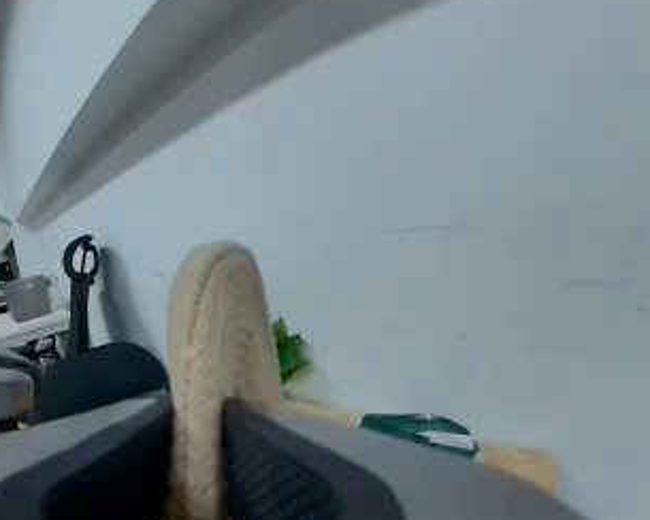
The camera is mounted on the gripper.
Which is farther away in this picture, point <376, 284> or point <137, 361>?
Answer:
Comparing how far point <376, 284> and point <137, 361> are from the camera, the farther is point <137, 361>.
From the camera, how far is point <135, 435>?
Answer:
Relative to the camera, point <135, 435> sits at a depth of 0.072m.
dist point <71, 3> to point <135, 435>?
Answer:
As the crow flies, point <71, 3> to point <135, 435> is 1.142m.
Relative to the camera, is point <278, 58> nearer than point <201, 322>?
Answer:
No
